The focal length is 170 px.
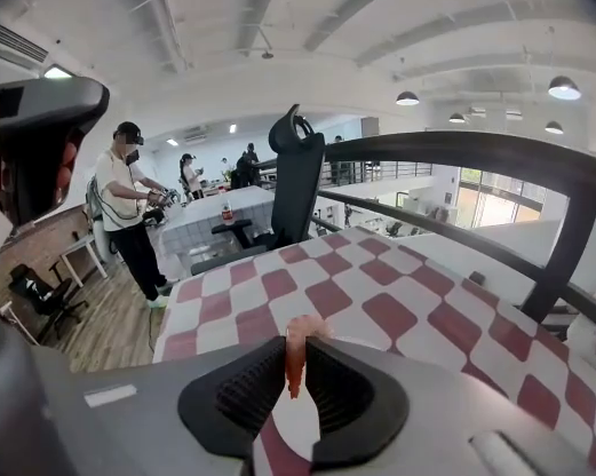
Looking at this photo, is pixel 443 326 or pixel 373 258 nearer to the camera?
pixel 443 326

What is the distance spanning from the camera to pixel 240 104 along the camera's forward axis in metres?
3.16

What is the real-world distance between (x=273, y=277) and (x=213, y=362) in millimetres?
316

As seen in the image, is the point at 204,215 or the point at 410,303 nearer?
the point at 410,303

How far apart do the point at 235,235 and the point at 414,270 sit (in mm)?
940

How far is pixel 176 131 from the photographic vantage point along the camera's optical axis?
9.836 feet

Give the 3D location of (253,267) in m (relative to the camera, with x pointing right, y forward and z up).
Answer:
(-0.112, 0.420, -0.072)

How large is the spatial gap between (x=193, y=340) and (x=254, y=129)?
18.341ft

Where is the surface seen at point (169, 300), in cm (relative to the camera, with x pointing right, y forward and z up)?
(-29.7, 33.0, -14.0)

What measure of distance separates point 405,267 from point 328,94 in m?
4.81

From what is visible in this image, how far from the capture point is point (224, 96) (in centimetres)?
298.0

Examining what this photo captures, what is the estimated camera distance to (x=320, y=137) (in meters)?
0.50

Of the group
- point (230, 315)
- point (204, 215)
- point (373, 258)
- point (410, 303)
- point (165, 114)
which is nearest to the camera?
point (410, 303)

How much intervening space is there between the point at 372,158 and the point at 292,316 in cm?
52.0

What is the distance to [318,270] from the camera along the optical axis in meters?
0.37

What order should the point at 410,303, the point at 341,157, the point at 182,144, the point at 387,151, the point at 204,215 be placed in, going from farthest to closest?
the point at 182,144, the point at 204,215, the point at 341,157, the point at 387,151, the point at 410,303

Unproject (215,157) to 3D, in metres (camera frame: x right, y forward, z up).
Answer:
(-2.418, 4.649, 2.419)

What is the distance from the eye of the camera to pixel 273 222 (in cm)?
94.0

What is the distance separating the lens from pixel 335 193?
2.664ft

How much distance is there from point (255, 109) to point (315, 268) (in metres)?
4.22

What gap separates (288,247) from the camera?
1.596ft

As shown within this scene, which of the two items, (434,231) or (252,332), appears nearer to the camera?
(252,332)

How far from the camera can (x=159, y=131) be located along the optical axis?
9.300ft
